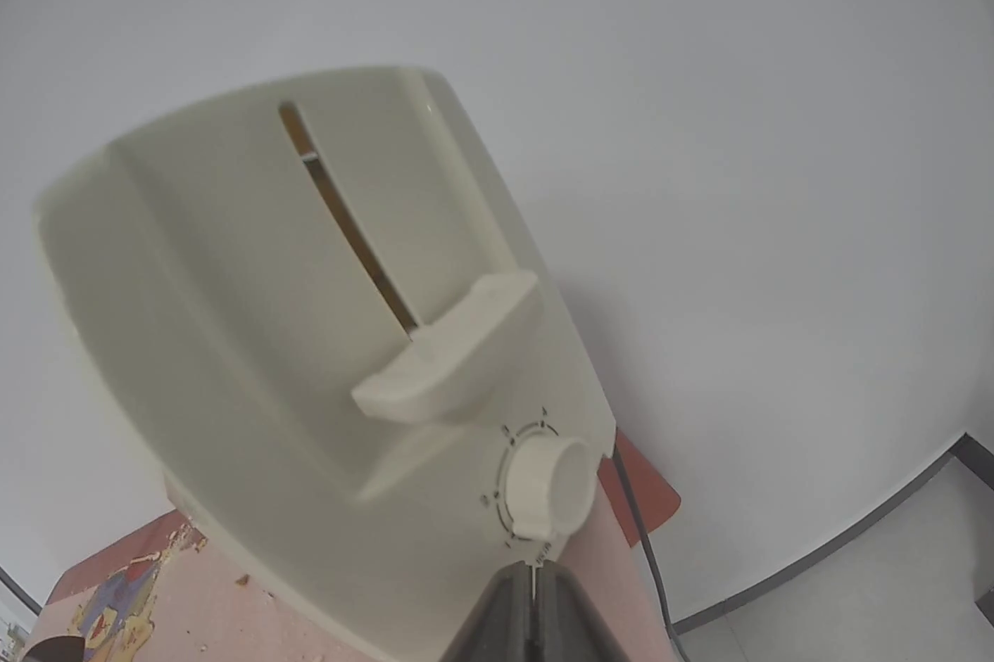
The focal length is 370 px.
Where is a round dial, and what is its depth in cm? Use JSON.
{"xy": [548, 485], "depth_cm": 9.2}
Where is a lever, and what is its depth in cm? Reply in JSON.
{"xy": [445, 364], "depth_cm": 6.5}
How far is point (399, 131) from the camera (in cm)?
8.0
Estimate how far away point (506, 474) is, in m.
0.097
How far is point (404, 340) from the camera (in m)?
0.079
